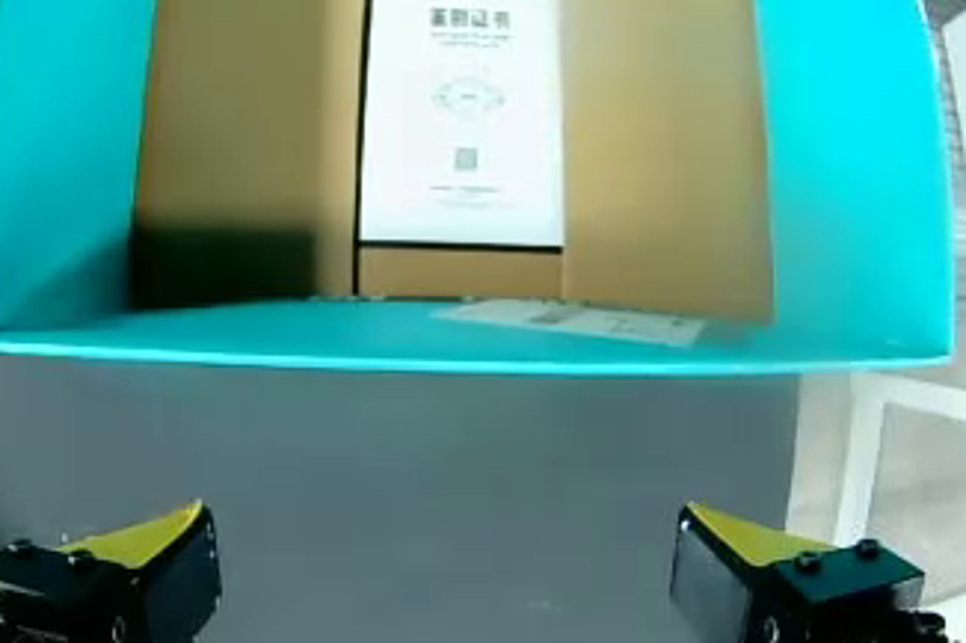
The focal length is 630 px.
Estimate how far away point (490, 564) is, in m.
0.35
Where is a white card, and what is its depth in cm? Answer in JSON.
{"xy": [463, 167], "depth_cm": 34.8}
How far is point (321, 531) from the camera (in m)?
0.35
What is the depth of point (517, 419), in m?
0.35
